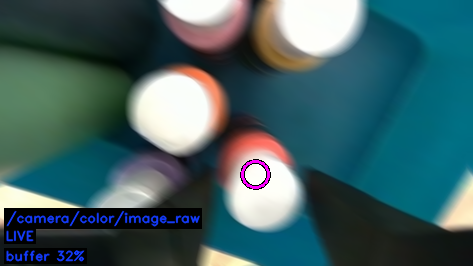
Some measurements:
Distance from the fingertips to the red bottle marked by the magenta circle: 1in.
